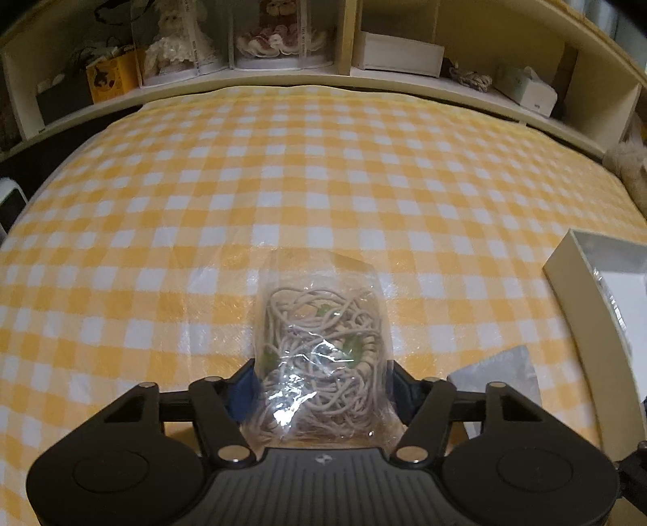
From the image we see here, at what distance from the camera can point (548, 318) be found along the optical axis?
0.20 meters

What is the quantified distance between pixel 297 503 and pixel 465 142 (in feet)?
1.37

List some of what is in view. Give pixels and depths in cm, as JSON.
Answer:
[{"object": "yellow checked cloth", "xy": [283, 170], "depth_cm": 25.5}]

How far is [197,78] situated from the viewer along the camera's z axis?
1.290ft

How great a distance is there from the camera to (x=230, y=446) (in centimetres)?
6.3

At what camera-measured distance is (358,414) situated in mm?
126

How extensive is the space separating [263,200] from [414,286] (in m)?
0.13

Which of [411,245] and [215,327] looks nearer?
[215,327]

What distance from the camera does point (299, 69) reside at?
0.40 meters

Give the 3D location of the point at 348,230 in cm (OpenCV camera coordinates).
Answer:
(1.9, -4.8, 22.1)

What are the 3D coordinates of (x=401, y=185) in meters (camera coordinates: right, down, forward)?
(0.073, -0.101, 0.261)

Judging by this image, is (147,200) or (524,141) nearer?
(147,200)

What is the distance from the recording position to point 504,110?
410 millimetres

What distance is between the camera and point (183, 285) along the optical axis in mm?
181

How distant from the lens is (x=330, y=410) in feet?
0.41

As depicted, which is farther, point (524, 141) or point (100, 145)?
point (524, 141)

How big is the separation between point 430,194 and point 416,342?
0.500 feet

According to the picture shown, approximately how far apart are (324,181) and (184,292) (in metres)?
0.15
